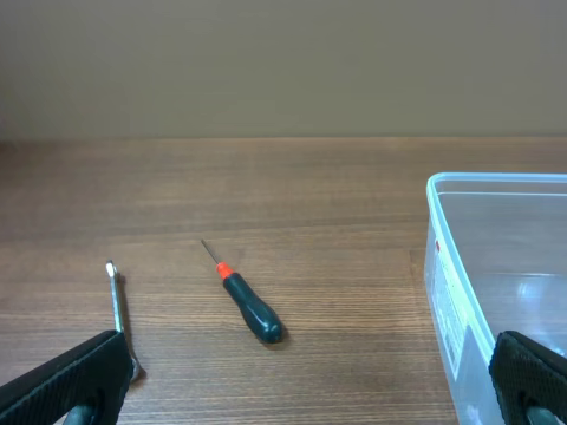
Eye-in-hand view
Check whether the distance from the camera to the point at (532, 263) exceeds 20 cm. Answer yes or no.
yes
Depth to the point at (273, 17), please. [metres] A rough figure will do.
In camera coordinates, the point at (273, 17) has a depth of 0.53 m.
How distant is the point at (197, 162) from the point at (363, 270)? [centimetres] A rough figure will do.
Measured point to point, the point at (363, 270) and the point at (197, 162) are 31 cm apart.
